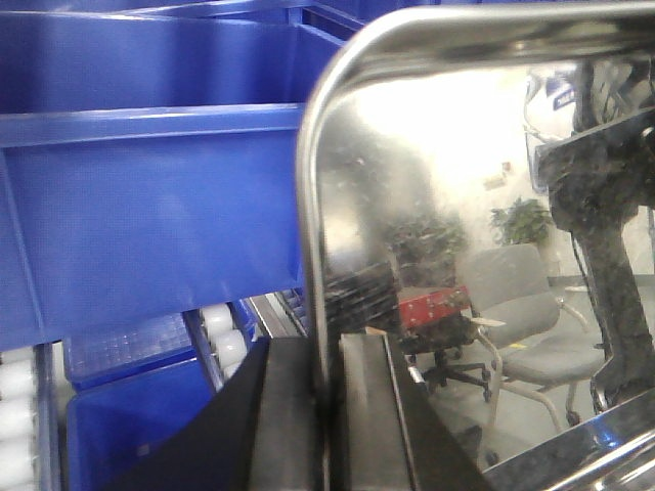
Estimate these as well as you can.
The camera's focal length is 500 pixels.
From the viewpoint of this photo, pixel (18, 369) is 16.1 in away.
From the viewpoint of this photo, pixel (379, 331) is 6.4 in away.
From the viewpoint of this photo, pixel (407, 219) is 6.6 in away.
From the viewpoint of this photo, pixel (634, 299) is 9.5 in away.
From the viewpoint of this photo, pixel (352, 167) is 6.1 in away.
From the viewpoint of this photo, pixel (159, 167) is 13.6 in away.
